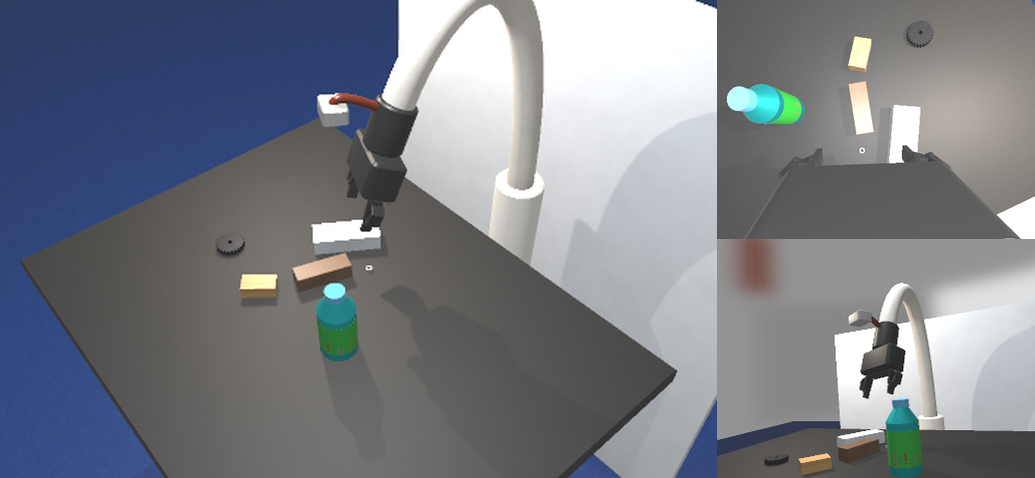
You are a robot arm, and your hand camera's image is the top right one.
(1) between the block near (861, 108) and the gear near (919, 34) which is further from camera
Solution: The gear.
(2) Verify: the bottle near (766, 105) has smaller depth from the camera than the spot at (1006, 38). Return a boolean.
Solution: True
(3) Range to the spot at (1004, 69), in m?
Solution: 0.316 meters.
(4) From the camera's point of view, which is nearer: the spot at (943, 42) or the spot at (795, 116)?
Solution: The spot at (795, 116).
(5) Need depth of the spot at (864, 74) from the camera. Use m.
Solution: 0.304 meters.
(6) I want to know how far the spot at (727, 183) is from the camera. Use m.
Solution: 0.278 meters.
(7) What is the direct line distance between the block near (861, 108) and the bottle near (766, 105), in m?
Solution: 0.145 meters.
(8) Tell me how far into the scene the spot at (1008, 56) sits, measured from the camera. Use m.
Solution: 0.318 meters.
